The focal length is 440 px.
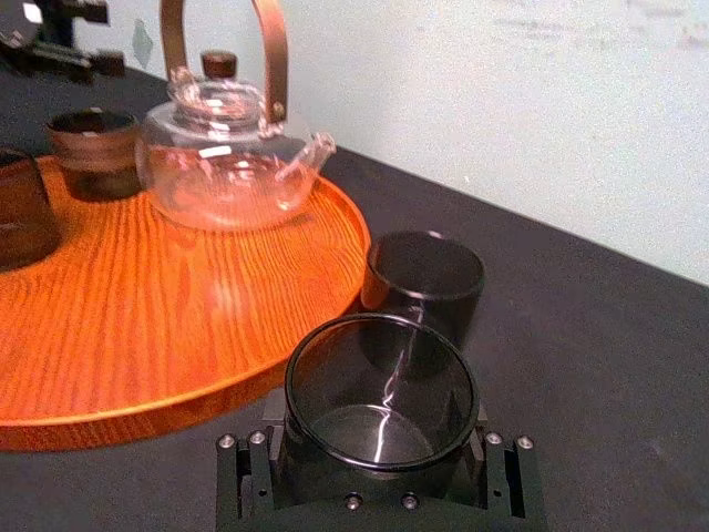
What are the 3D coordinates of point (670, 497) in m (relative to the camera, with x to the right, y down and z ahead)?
(0.143, 0.103, 0.198)

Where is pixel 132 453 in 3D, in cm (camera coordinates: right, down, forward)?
(-10.0, 8.1, 19.3)

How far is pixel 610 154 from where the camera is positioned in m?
0.37

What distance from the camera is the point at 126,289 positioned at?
27.7 cm

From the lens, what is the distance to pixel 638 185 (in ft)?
1.20

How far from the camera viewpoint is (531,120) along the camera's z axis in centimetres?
40.0

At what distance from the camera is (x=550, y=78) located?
377mm

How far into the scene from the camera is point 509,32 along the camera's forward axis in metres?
0.38

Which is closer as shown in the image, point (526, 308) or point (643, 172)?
point (526, 308)

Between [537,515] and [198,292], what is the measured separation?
22.4 centimetres

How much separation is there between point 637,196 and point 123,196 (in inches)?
17.32

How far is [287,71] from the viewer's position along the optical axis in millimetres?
296

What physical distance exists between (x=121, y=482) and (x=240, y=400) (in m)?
0.06

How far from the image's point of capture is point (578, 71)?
361mm

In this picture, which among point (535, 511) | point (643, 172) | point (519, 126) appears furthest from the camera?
point (519, 126)

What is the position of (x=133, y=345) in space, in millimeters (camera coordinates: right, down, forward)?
(-123, 40, 239)

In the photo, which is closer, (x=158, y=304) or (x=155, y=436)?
(x=155, y=436)

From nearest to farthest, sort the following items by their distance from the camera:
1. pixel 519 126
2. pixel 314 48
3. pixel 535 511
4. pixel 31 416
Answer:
1. pixel 535 511
2. pixel 31 416
3. pixel 519 126
4. pixel 314 48

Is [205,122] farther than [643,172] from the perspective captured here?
No

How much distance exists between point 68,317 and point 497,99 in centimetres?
39.0

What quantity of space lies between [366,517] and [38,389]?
0.18m

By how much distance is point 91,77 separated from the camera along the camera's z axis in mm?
327

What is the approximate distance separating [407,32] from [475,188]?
0.17 m
